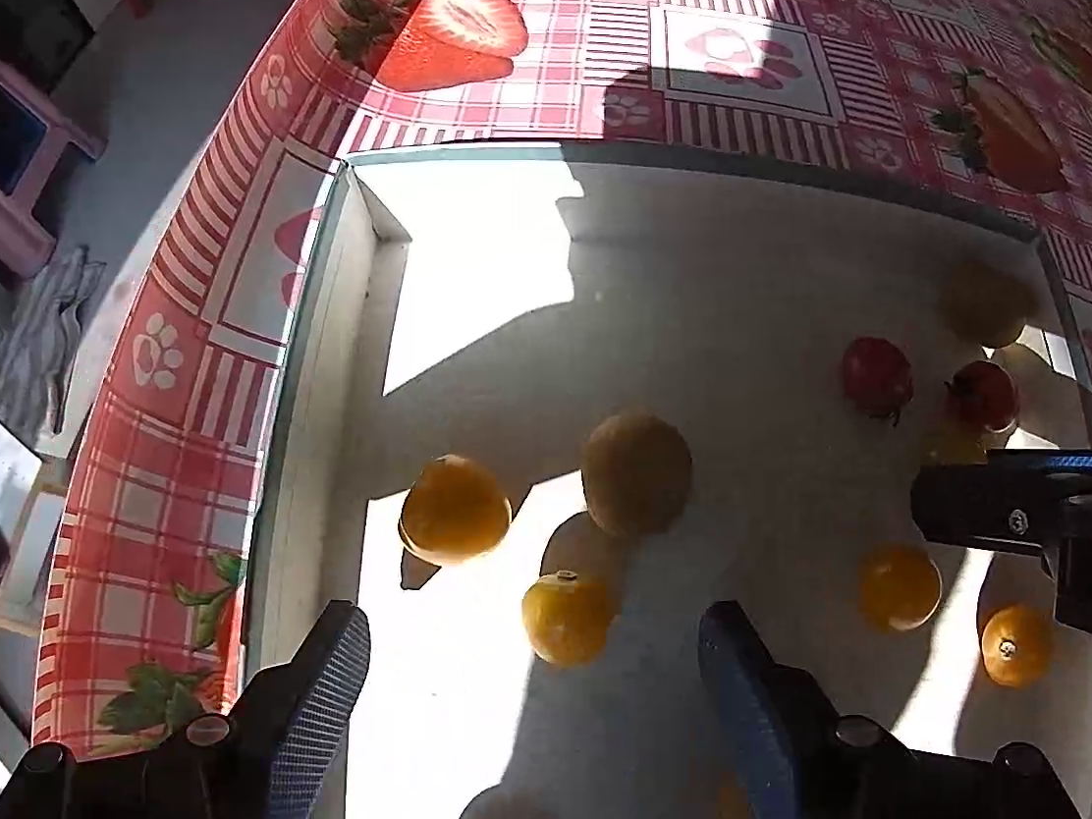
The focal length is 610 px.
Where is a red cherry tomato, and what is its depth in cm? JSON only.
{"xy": [879, 382], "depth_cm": 13.8}
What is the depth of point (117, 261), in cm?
90.0
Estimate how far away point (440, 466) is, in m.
0.130
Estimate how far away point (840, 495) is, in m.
0.142
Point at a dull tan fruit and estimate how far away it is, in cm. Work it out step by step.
Pixel: (633, 458)
Edge pixels: (628, 413), (646, 534)
Span in the image = sqrt((646 - 628)^2 + (534 - 413)^2) = 122 px
Real span: about 2.7 cm
Depth = focal length * real span / span in the image = 610 * 2.7 / 122 = 13.5 cm
